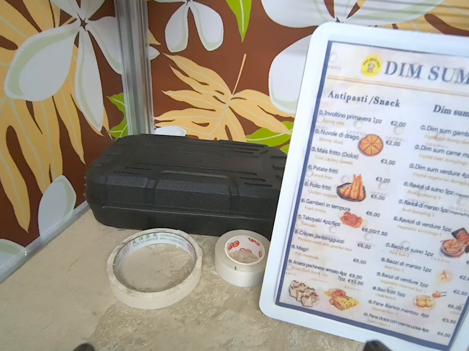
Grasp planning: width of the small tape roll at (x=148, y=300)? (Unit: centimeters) The real-world width of the small tape roll at (x=148, y=300) is close to 8.8 cm.
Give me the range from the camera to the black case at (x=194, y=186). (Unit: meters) In this image, the depth of the black case at (x=194, y=186) is roughly 0.292 m.
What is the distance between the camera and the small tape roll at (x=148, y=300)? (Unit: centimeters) The depth of the small tape roll at (x=148, y=300) is 23.8 cm.
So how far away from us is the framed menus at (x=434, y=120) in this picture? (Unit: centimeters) The range from the camera to the framed menus at (x=434, y=120) is 18.2 cm.
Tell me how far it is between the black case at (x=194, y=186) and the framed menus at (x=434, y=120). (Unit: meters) Taking depth into account, the black case at (x=194, y=186) and the framed menus at (x=434, y=120) are 0.210 m apart.
